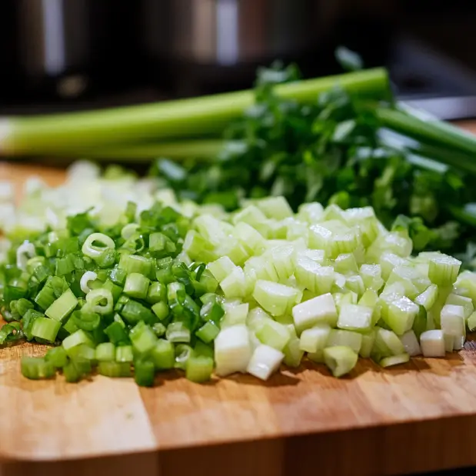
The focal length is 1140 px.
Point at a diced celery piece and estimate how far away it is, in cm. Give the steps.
Pixel: (232, 350)
Opposite edges: (227, 374), (238, 324)
Size in the image = √((238 - 227)² + (374 - 324)²) = 51 px
Real size ≈ 1.2 cm
Distance from the camera = focal length × real size / size in the image = 1140 × 1.2 / 51 = 26.8 cm
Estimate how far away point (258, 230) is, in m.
0.307
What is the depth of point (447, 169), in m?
0.331
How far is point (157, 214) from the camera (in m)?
0.312
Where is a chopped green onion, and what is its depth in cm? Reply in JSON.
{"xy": [37, 368], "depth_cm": 26.4}
